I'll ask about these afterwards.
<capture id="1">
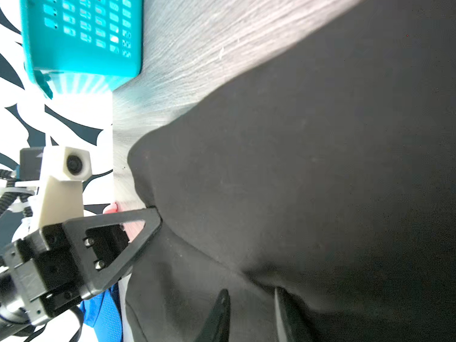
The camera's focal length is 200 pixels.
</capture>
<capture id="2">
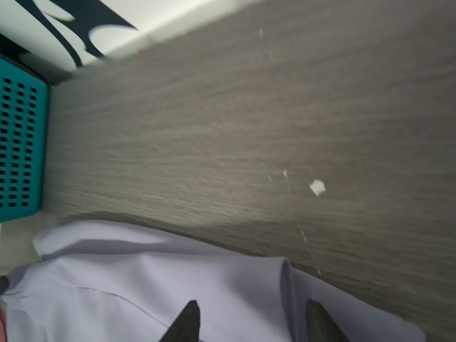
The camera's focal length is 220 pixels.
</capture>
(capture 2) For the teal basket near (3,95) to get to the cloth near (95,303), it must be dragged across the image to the right.
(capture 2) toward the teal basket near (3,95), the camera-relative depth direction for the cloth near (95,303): farther
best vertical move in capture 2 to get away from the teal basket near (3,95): down
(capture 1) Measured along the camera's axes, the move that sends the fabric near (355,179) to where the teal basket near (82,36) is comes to 21.7 centimeters left, 14.5 centimeters up and 14.6 centimeters forward.
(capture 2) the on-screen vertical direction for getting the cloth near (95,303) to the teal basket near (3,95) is up
